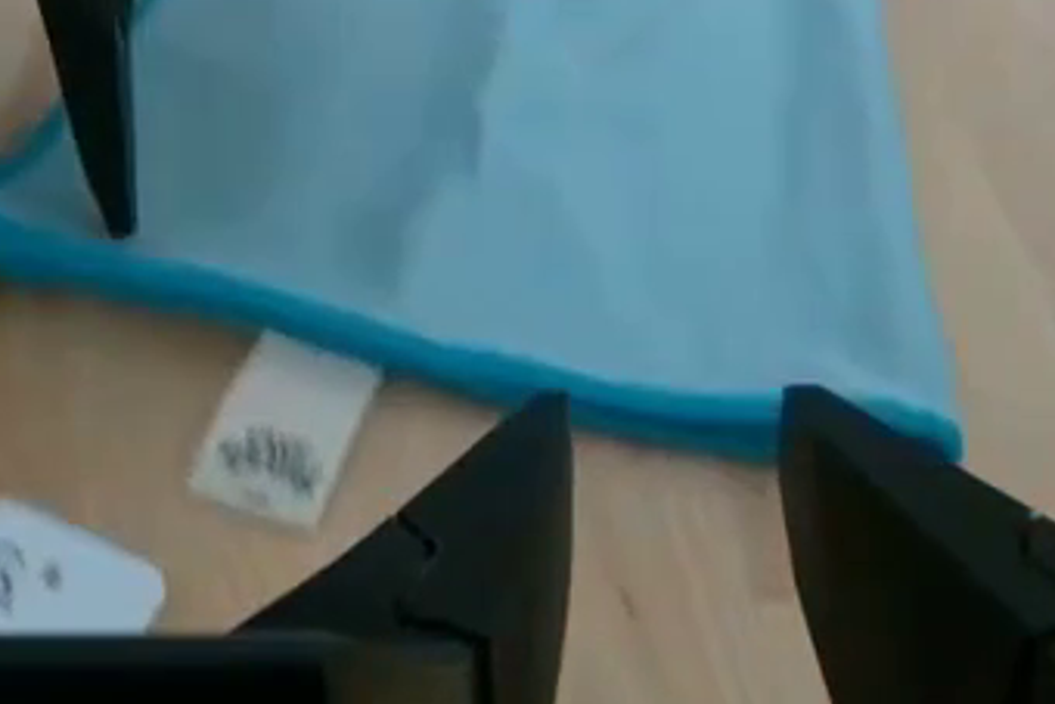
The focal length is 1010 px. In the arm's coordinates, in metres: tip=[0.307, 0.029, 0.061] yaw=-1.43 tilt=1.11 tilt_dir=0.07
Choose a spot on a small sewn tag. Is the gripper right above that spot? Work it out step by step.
Small sewn tag: pixel (299, 395)
Spot straight below the gripper: (568, 685)
Offset right in the picture ~ -0.053 m
Offset up in the picture ~ 0.050 m
Picture right, in the arm's axes = (cos(yaw), sin(yaw)) = (cos(-1.43), sin(-1.43)) = (0.140, -0.990)
Picture up, in the arm's axes = (-sin(yaw), cos(yaw)) = (0.990, 0.140)
Move = offset right * picture right + offset up * picture up = -0.053 * (0.140, -0.990) + 0.050 * (0.990, 0.140) = (0.042, 0.059) m
Goal = tip + move = (0.307, 0.029) + (0.042, 0.059) = (0.349, 0.088) m
Length of the move = sqrt(0.042**2 + 0.059**2) = 0.072 m
Lined up (within 0.02 m)? 0.072 >= 0.02, so no
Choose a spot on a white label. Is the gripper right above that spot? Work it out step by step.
White label: pixel (29, 578)
Spot straight below the gripper: (568, 685)
Offset right in the picture ~ -0.087 m
Offset up in the picture ~ 0.010 m
Picture right, in the arm's axes = (cos(yaw), sin(yaw)) = (cos(-1.43), sin(-1.43)) = (0.140, -0.990)
Picture up, in the arm's axes = (-sin(yaw), cos(yaw)) = (0.990, 0.140)
Move = offset right * picture right + offset up * picture up = -0.087 * (0.140, -0.990) + 0.010 * (0.990, 0.140) = (-0.002, 0.088) m
Goal = tip + move = (0.307, 0.029) + (-0.002, 0.088) = (0.305, 0.117) m
Length of the move = sqrt((-0.002)**2 + 0.088**2) = 0.088 m
Lined up (within 0.02 m)? 0.088 >= 0.02, so no
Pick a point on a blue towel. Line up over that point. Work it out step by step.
Blue towel: pixel (519, 116)
Spot straight below the gripper: (568, 685)
Offset right in the picture ~ -0.014 m
Offset up in the picture ~ 0.139 m
Picture right, in the arm's axes = (cos(yaw), sin(yaw)) = (cos(-1.43), sin(-1.43)) = (0.140, -0.990)
Picture up, in the arm's axes = (-sin(yaw), cos(yaw)) = (0.990, 0.140)
Move = offset right * picture right + offset up * picture up = -0.014 * (0.140, -0.990) + 0.139 * (0.990, 0.140) = (0.136, 0.033) m
Goal = tip + move = (0.307, 0.029) + (0.136, 0.033) = (0.443, 0.062) m
Length of the move = sqrt(0.136**2 + 0.033**2) = 0.140 m
Lined up to begin with (within 0.02 m)? 0.140 >= 0.02, so no
